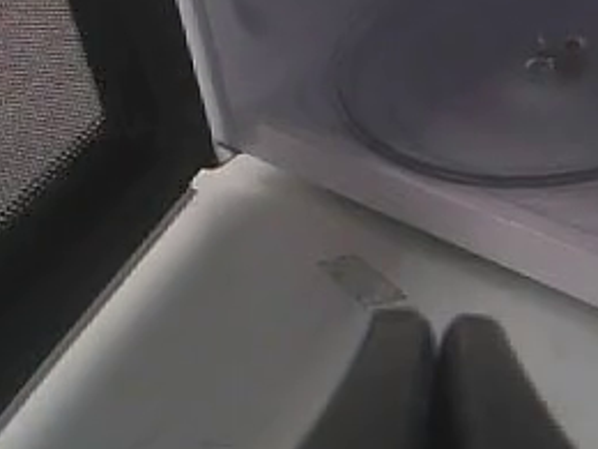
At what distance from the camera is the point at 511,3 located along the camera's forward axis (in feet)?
2.13

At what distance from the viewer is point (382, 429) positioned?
0.09 meters

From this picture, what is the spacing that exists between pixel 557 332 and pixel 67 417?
0.770 ft

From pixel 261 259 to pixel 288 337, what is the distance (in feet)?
0.21

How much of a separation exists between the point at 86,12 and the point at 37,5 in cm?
3.3

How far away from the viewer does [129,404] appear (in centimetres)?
56.6

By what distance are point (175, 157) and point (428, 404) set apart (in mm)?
541

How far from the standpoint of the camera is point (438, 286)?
0.58 metres

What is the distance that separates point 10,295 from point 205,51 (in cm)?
14.6

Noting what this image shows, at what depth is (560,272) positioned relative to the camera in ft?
1.65

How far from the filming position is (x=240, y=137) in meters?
0.61

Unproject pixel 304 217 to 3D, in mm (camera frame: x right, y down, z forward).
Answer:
(3, -4, 648)

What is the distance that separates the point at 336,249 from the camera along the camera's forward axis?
2.034 feet

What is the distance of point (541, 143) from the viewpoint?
54.2cm

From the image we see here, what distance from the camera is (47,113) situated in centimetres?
54.9

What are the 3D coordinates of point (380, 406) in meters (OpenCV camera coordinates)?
(0.007, 0.015, 0.097)

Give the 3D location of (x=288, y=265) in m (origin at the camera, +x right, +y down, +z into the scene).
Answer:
(-0.005, 0.022, 0.618)

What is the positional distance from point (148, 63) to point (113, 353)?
14.7 cm
